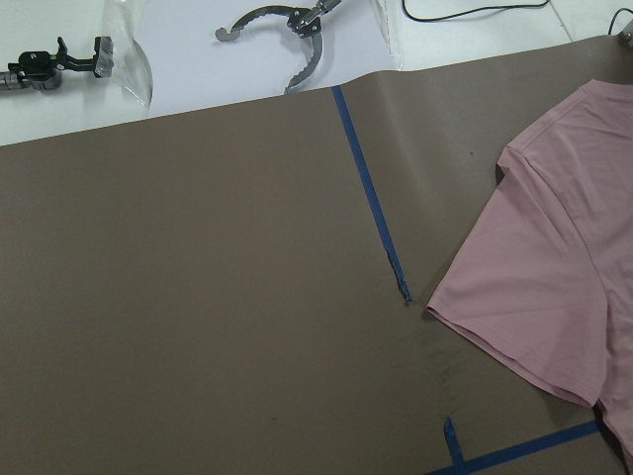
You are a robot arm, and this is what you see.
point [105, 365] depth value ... 40.2cm
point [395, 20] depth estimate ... 68.8cm
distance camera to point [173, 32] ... 64.9cm
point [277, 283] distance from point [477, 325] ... 19.2cm
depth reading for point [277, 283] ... 43.6cm
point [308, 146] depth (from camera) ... 48.8cm
